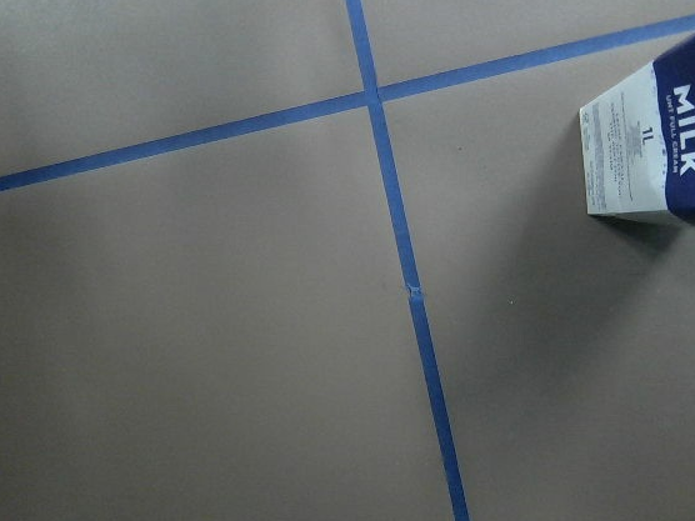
<question>How far back from the lens is the point at (280, 163)? Answer in m. Return JSON.</question>
<answer>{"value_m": 0.393}</answer>
<question>Estimate how far from the lens the point at (330, 156) is. Answer in m. Return JSON.</question>
<answer>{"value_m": 0.390}</answer>
<question>What's the camera depth reading for the point at (60, 195)? Answer in m. Return JSON.</question>
<answer>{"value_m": 0.409}</answer>
<question>How far apart, point to point, are the point at (338, 140) and the point at (280, 163)? Answer in m. Return JSON.</question>
<answer>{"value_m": 0.042}</answer>
<question>how far is the point at (330, 156) from the point at (565, 385) in real life
Answer in m. Return JSON.</question>
<answer>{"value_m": 0.219}</answer>
<question>In this picture, how far from the camera is the point at (81, 35)? Answer in m. Return JSON.</question>
<answer>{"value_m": 0.400}</answer>
<question>Determine whether the point at (338, 140) is positioned at a distance of less than 0.6 m from the camera. Return JSON.</question>
<answer>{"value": true}</answer>
<question>Checking: how far is the point at (565, 385) from my camera right now? Answer in m. Return JSON.</question>
<answer>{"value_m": 0.386}</answer>
